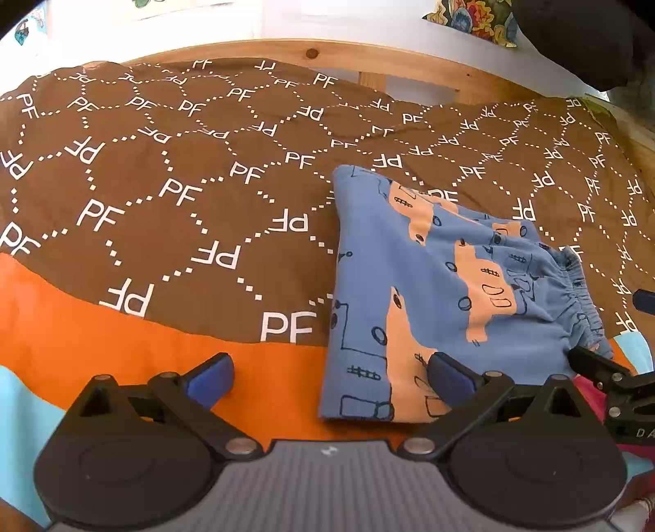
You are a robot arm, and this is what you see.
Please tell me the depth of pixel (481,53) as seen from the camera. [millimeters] ~445 millimeters
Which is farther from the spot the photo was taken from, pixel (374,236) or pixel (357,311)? pixel (374,236)
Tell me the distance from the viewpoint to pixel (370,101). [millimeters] ~430 millimeters
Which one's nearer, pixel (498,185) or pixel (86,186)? pixel (86,186)
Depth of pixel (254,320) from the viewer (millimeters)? ~177 millimeters
